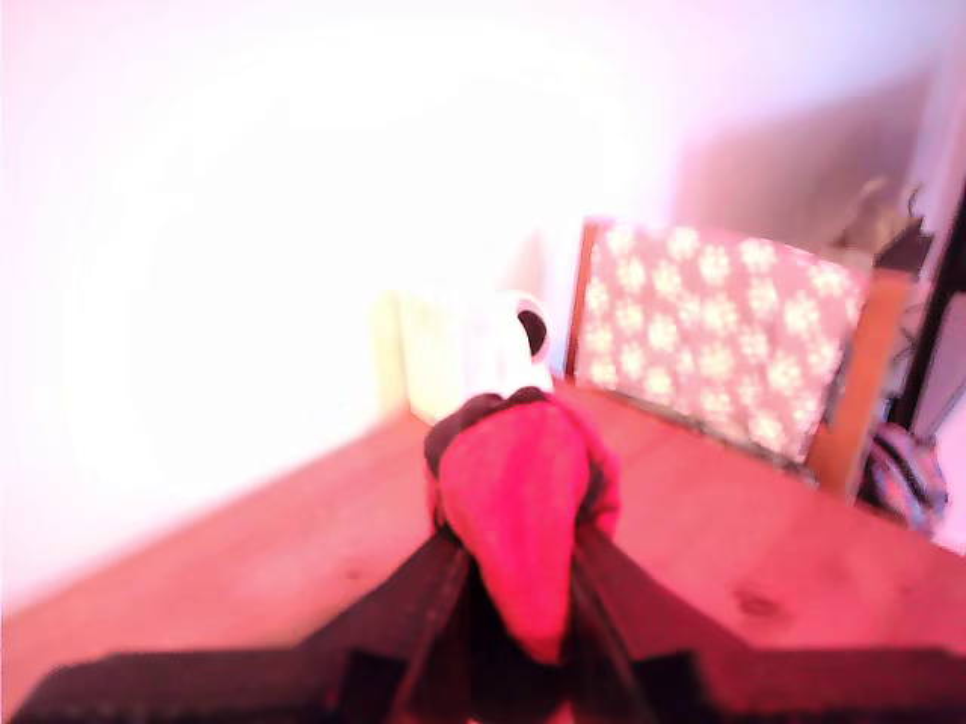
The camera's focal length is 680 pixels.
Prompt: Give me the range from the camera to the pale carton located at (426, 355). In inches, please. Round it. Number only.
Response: 26

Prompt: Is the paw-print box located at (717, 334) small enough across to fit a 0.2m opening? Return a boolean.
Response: False

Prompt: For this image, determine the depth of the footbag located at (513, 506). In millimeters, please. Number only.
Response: 101

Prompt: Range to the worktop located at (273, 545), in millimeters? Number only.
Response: 565

